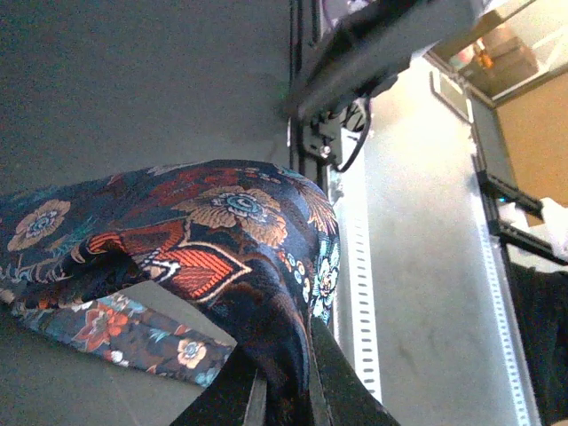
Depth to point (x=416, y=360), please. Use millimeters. 455
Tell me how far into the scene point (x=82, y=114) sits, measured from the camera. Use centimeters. 30.0
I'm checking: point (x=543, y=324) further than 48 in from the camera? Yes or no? No.
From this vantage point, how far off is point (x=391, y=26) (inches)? 5.1
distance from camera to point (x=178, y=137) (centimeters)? 35.0
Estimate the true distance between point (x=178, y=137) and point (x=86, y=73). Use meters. 0.097
